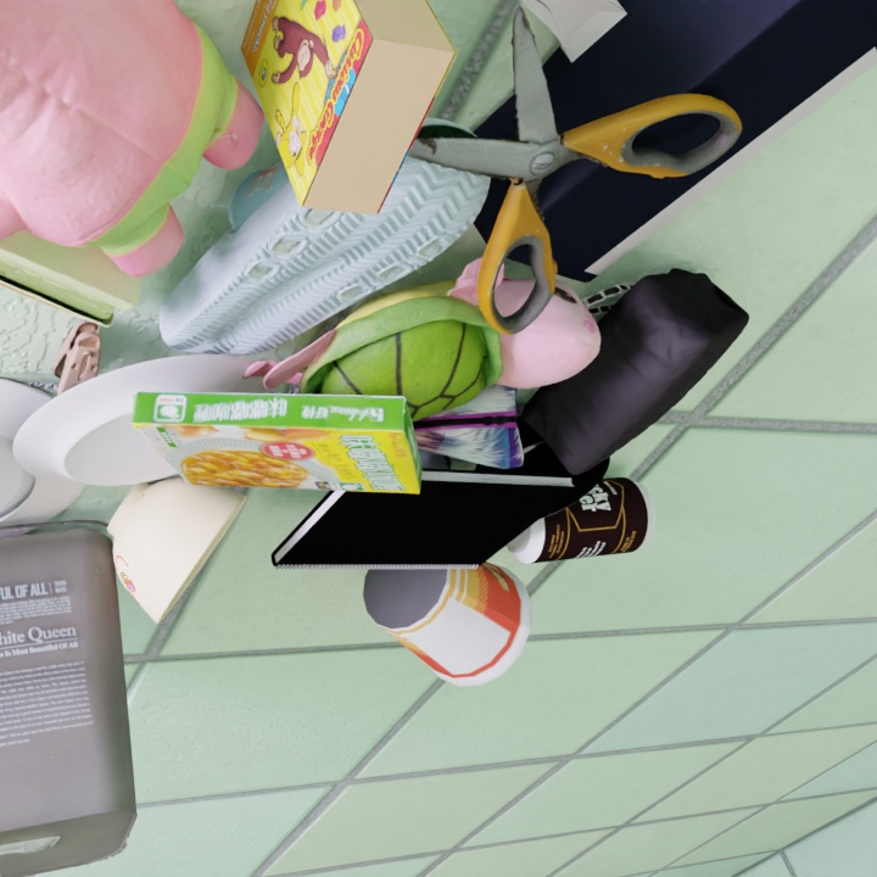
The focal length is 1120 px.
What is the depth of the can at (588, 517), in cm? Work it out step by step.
Opposite edges: (507, 545), (648, 528)
Physical size ≈ 13.1 cm
Size in pixels = √((648 − 507)² + (545 − 528)²) = 142 px
Depth = focal length × physical size ÷ size in pixels = 1120 × 13.1 ÷ 142 = 103.3 cm
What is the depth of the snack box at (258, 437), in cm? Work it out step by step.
Opposite edges: (137, 429), (415, 438)
Physical size ≈ 18.1 cm
Size in pixels = √((415 − 137)² + (438 − 429)²) = 278 px
Depth = focal length × physical size ÷ size in pixels = 1120 × 18.1 ÷ 278 = 72.9 cm
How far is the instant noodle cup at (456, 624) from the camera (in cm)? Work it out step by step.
Opposite edges: (365, 609), (529, 609)
Physical size ≈ 15.5 cm
Size in pixels = 529 − 365 = 164 px
Depth = focal length × physical size ÷ size in pixels = 1120 × 15.5 ÷ 164 = 105.9 cm
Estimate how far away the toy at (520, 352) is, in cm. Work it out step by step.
Opposite edges: (249, 376), (579, 297)
Physical size ≈ 22.3 cm
Size in pixels = √((579 − 249)² + (376 − 297)²) = 339 px
Depth = focal length × physical size ÷ size in pixels = 1120 × 22.3 ÷ 339 = 73.7 cm
